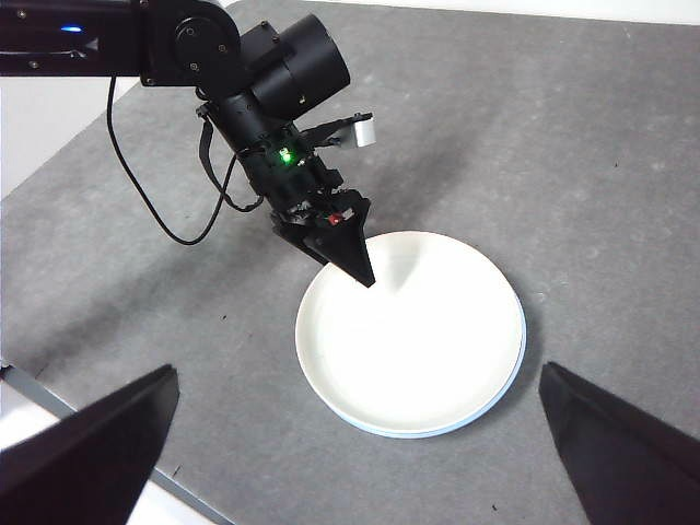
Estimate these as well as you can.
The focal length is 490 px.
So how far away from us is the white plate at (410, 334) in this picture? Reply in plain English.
0.468 metres.

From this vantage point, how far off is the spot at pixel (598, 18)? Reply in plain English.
The spot at pixel (598, 18) sits about 0.706 metres away.

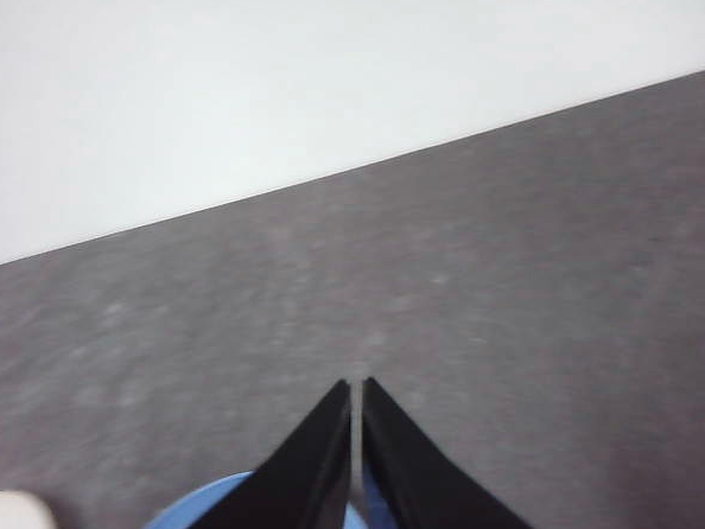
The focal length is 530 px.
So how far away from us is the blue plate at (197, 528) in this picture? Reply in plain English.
0.070 metres.

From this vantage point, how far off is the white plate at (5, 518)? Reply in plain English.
The white plate at (5, 518) sits about 0.428 metres away.

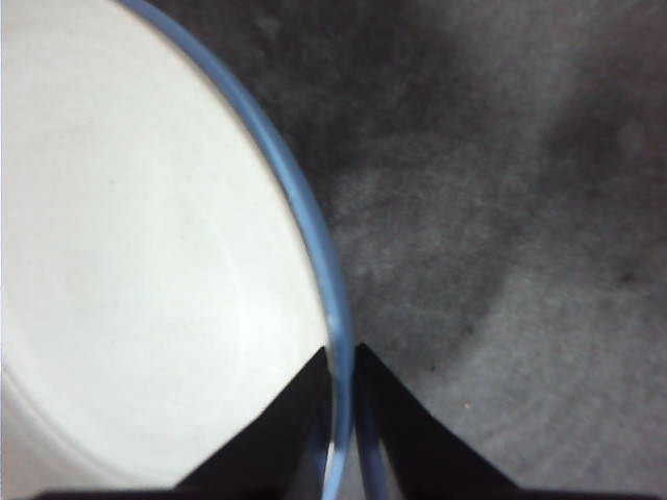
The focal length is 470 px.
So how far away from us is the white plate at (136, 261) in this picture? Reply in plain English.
0.165 metres.

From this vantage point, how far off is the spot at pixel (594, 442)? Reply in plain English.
The spot at pixel (594, 442) sits about 0.156 metres away.

